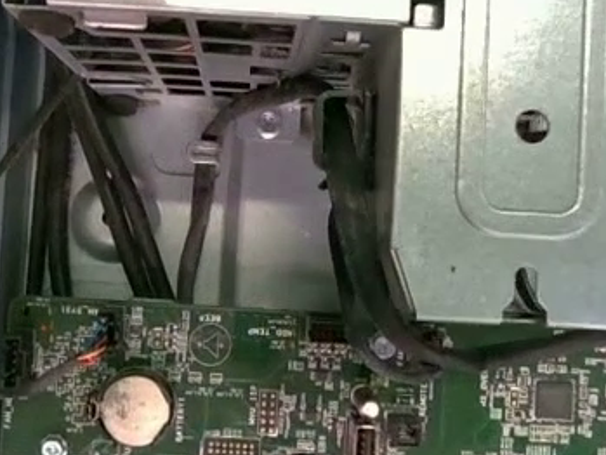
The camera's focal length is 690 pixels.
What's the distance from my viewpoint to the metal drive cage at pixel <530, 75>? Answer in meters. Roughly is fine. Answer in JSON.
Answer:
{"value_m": 0.13}
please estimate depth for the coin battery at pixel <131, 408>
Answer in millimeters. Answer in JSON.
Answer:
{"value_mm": 194}
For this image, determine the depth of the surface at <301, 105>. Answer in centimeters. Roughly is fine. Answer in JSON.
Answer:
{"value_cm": 21}
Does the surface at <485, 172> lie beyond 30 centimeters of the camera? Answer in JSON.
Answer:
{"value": false}
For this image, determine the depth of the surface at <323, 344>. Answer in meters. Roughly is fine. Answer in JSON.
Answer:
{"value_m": 0.21}
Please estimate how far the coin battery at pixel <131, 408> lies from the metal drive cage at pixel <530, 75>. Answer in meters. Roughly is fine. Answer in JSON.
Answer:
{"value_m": 0.14}
